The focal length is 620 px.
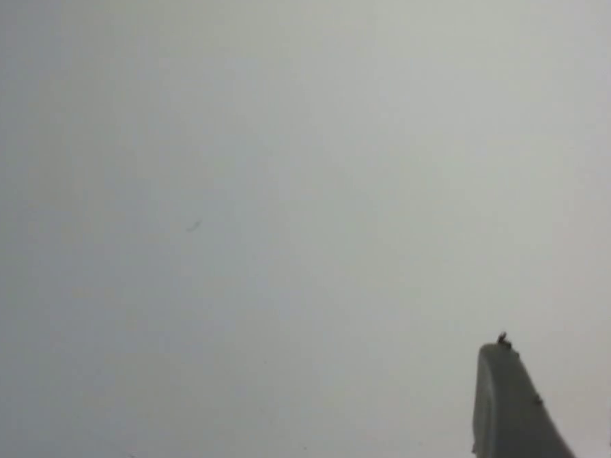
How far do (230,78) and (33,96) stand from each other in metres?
0.151

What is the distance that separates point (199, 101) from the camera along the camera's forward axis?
496mm

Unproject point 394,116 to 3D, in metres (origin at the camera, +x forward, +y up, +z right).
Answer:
(0.507, 0.092, 0.073)

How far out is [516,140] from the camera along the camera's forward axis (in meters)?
0.515

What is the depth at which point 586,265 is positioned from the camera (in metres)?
0.530

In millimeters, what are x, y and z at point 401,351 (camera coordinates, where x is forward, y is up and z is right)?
(529, -106, 82)

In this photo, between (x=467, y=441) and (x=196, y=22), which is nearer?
(x=196, y=22)

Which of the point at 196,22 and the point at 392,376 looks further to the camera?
the point at 392,376

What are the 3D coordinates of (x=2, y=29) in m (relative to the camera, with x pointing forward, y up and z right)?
(0.482, 0.152, -0.230)

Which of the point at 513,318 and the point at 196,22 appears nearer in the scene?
the point at 196,22

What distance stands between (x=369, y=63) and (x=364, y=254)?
6.13 inches

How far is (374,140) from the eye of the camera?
508 mm

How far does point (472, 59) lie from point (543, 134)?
0.286 feet

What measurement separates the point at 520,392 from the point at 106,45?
1.534 ft

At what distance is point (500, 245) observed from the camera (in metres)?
0.524

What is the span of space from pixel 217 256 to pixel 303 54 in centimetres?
17.7

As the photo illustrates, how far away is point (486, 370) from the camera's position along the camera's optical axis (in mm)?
99

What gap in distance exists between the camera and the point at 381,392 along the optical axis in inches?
20.96

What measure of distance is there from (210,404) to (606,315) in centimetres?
35.2

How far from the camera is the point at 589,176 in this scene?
52.2 cm

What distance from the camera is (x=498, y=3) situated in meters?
0.502
